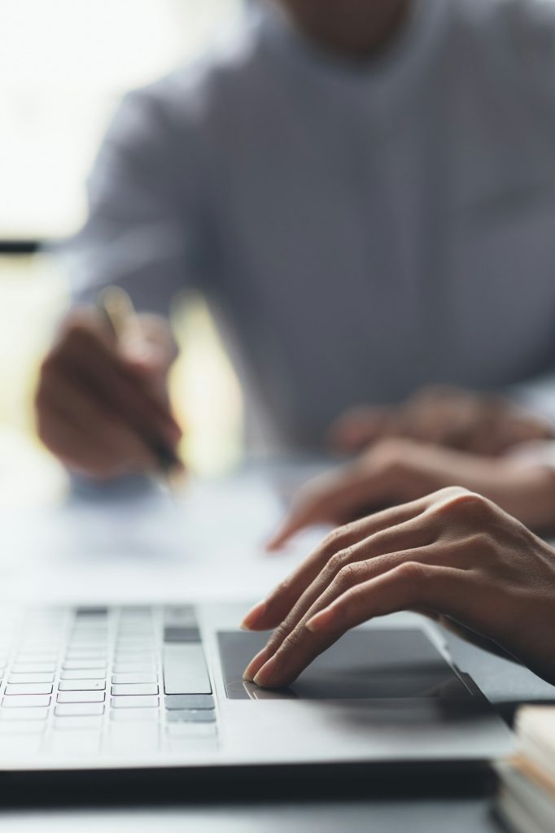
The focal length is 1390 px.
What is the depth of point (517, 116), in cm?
102.7
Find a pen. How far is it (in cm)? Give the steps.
Pixel: (130, 323)
Edge pixels: (110, 286), (172, 490)
Apparent size = sqrt((172 - 110)^2 + (490 - 286)^2) = 213 px
True size ≈ 12.4 cm
Depth = focal length * true size / apparent size = 1390 * 12.4 / 213 = 80.9 cm
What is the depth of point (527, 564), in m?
0.482
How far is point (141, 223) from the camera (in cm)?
96.8
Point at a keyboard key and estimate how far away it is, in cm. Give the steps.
Pixel: (78, 709)
Edge pixels: (54, 710), (103, 708)
Apparent size = sqrt((103 - 54)^2 + (710 - 708)^2) = 49 px
True size ≈ 1.7 cm
Depth = focal length * true size / apparent size = 1390 * 1.7 / 49 = 48.2 cm
